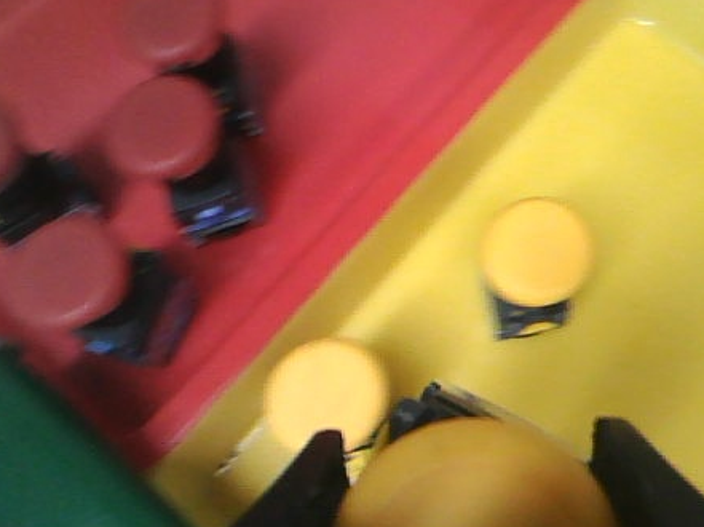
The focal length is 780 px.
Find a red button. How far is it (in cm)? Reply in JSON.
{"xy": [165, 128], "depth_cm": 27.9}
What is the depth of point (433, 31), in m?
0.37
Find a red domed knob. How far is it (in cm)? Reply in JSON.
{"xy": [72, 269], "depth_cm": 26.4}
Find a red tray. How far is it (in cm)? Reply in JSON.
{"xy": [380, 21], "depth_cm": 37.6}
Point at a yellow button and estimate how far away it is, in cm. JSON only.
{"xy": [537, 245], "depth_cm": 26.8}
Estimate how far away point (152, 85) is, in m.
0.28
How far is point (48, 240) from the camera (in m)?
0.27
